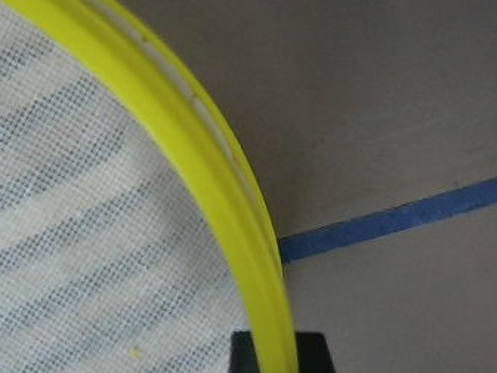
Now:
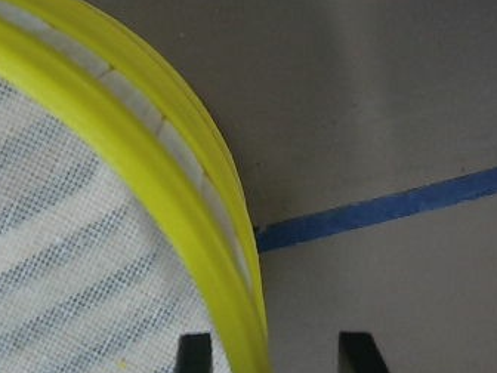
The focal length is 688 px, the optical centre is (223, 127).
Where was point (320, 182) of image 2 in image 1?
[312, 201]
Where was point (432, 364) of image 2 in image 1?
out of view
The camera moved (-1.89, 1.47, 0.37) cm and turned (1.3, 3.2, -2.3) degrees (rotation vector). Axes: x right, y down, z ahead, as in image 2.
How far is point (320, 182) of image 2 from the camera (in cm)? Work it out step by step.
Same point in image 1: (312, 201)
Lens distortion: small
Corrected for the turn = (312, 201) rotated by (-1.3, -3.2, 2.3) degrees = (270, 219)
Parallax in x = 270 - 320 = -50 px
Pixels from centre = 270 - 223 = 47 px
Depth = (focal length * move right - pixels from centre * move ahead) / parallax = (688 * (-1.89) - 47 * 0.37) / (-50) = (-1300.32 - 17.39) / (-50) = -1317.71 / (-50) = 26.4 cm
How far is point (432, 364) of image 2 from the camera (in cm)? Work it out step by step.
Same point in image 1: out of view, so can't triangulate
Depth ≈ 27.4 cm
